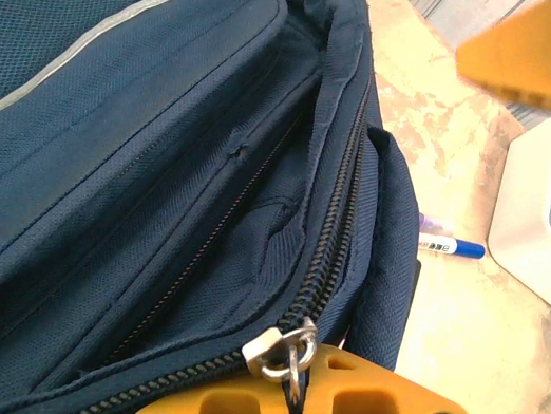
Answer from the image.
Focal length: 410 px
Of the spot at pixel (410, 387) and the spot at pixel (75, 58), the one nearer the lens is the spot at pixel (410, 387).
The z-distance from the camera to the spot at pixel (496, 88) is 0.191 m.
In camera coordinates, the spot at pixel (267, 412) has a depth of 0.064 m.
